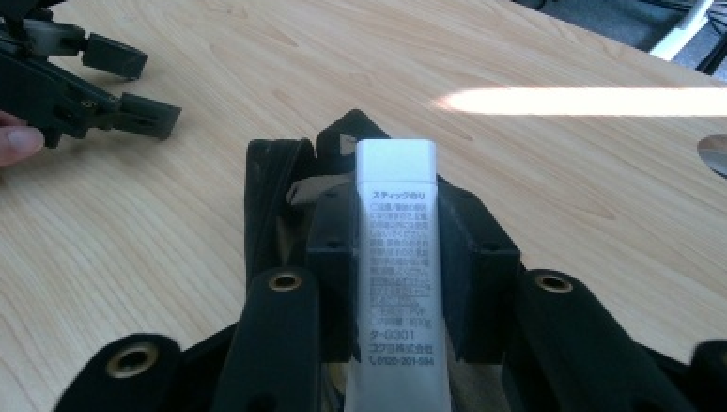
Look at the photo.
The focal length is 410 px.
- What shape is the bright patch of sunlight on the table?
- It is a long, narrow strip that tapers at its left end.
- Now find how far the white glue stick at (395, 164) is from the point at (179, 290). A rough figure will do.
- Approx. 0.16 metres
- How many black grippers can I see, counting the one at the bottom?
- Two
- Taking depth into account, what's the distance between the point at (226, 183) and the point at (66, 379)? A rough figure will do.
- Approx. 0.13 metres
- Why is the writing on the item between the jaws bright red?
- It isn't red; the writing is dark grey.
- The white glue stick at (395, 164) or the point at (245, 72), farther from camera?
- The point at (245, 72)
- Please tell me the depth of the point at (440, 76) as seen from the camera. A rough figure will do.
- Approx. 0.33 metres
